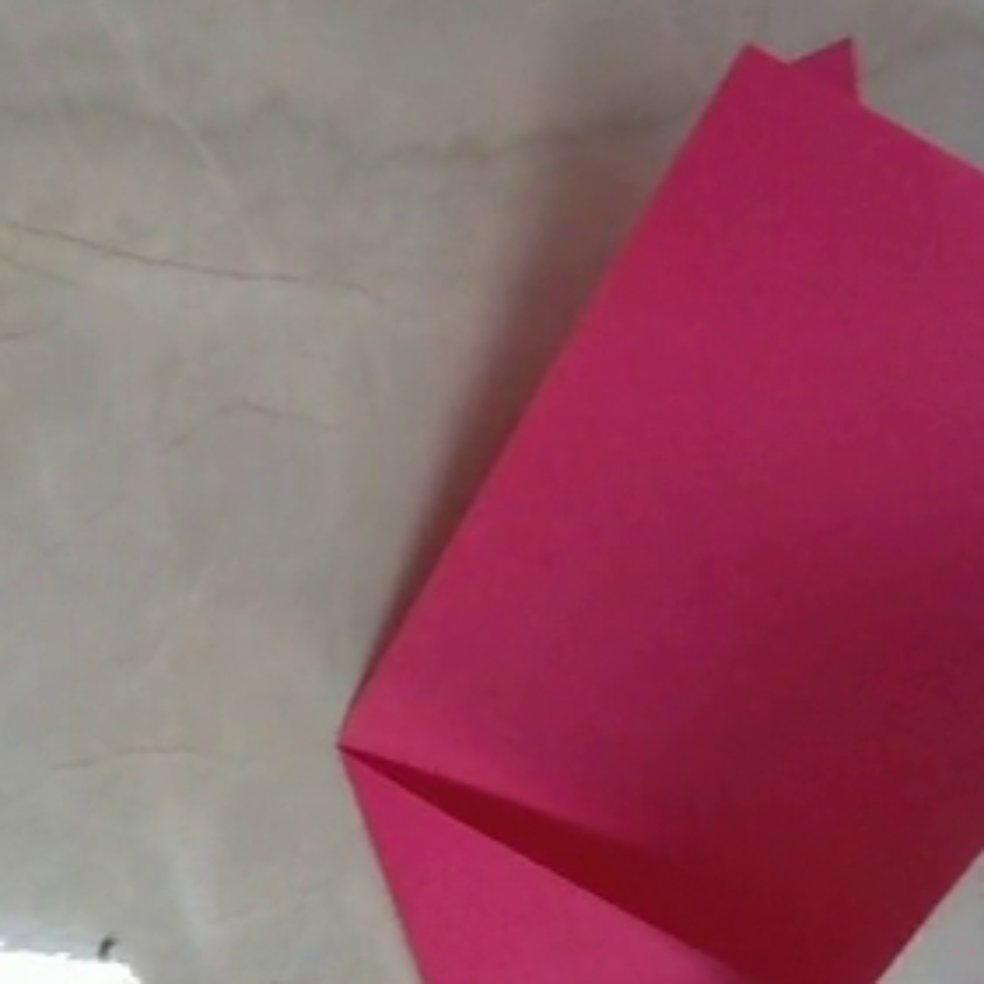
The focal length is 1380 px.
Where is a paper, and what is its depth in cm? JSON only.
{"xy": [849, 551], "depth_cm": 16.5}
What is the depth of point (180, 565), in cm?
15.5
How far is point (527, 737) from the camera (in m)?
0.17
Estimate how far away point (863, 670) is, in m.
0.17
